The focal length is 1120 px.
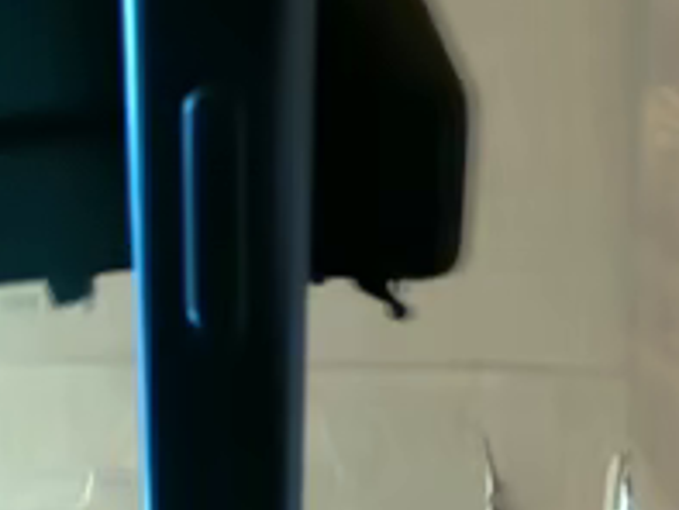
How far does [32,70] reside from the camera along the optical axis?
5.66 inches

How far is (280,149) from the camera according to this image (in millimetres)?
63

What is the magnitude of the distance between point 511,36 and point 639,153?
0.437 feet

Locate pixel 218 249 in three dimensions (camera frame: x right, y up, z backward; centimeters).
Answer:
(-0.7, 0.0, -6.3)

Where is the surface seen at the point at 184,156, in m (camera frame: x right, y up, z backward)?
(-0.009, 0.006, -0.062)

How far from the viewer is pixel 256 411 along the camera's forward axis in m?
0.07

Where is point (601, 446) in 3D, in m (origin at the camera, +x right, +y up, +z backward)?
(0.210, -0.155, -0.924)

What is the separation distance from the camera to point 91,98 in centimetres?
14.6

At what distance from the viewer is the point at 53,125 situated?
5.75 inches

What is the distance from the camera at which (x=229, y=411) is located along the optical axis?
0.07 metres

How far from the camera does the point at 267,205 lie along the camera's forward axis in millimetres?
63

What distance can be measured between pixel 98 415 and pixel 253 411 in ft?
2.95

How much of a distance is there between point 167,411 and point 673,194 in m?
0.77

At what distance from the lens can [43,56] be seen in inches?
5.66

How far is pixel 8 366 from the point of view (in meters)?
0.92
